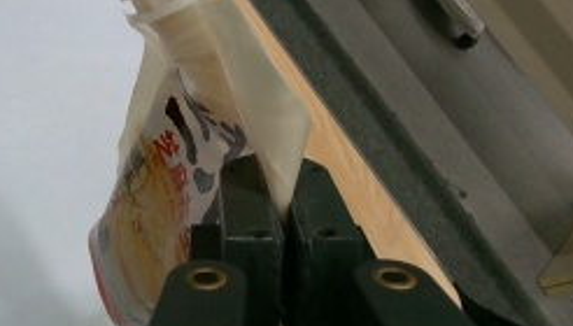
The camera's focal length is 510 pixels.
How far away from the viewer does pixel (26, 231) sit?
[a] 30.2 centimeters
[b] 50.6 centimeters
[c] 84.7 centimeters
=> a
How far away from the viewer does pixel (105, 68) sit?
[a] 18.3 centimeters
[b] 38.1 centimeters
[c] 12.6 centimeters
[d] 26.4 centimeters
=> b
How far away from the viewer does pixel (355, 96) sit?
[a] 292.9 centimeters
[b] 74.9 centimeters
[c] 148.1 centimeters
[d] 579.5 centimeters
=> c
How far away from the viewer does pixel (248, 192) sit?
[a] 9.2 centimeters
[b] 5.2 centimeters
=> a
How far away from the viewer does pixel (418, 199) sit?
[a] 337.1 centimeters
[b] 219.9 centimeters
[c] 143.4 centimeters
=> c
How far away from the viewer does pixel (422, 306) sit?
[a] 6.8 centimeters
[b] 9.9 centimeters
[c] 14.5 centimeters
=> a
